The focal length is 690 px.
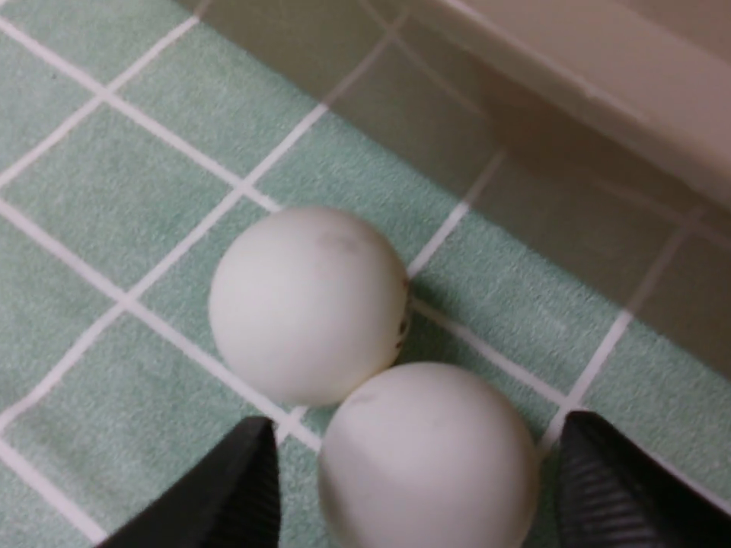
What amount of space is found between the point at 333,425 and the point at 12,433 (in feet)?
0.251

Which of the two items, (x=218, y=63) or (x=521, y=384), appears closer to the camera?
(x=521, y=384)

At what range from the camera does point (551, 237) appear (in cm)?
15.5

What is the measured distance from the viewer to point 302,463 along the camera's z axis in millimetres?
148

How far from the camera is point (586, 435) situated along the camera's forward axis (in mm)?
102

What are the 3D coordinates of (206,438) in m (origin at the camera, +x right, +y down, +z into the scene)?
(-0.034, 0.036, 0.151)

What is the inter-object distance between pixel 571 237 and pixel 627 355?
0.033 m

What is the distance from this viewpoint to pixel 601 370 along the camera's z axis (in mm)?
157

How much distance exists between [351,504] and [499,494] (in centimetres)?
2.4

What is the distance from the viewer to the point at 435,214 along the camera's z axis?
0.177 meters

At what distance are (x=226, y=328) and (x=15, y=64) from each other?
4.81 inches

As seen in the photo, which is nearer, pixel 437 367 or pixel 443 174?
pixel 437 367

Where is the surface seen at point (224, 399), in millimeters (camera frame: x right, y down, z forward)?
(-31, 28, 155)

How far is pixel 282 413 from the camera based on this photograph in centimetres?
15.3

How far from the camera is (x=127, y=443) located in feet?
0.494

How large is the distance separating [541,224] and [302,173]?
6.5 centimetres

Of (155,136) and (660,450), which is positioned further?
(155,136)

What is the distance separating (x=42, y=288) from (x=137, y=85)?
0.064 metres

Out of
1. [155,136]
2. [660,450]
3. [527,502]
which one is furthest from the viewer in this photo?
[155,136]

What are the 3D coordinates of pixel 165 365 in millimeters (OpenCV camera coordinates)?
(-45, 21, 159)

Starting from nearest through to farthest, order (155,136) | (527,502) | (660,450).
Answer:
1. (527,502)
2. (660,450)
3. (155,136)

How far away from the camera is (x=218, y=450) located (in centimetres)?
10.2

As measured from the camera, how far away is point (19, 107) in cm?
19.3
